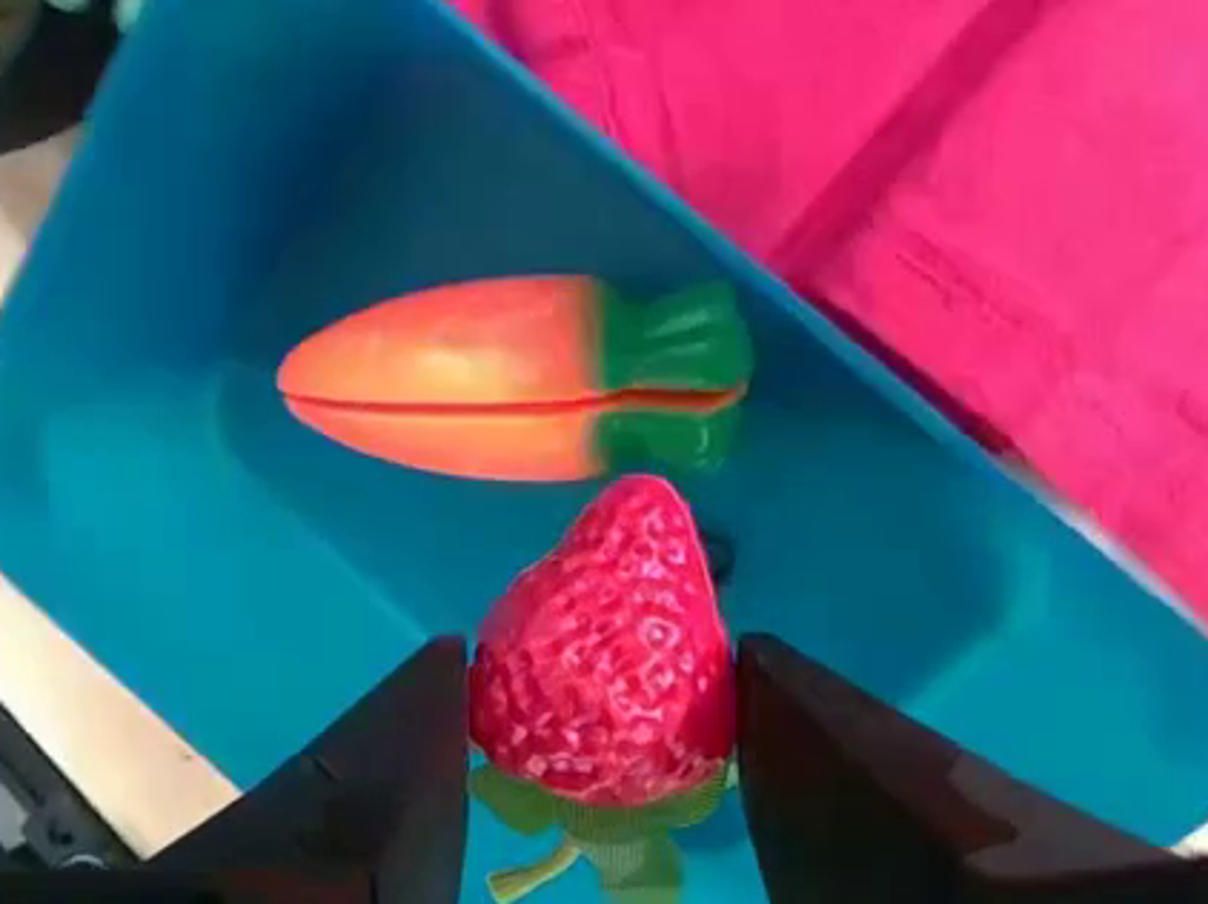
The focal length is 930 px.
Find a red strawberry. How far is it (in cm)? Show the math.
Location: (599, 673)
Endpoints: (602, 493), (602, 805)
Size in the image = 805 − 493 = 312 px
Real size ≈ 3.3 cm
Depth = focal length × real size / size in the image = 930 × 3.3 / 312 = 9.8 cm
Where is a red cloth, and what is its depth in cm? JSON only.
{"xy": [1089, 187], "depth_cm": 15.9}
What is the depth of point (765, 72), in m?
0.172
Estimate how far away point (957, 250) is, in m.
0.166
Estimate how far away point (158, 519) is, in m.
0.200
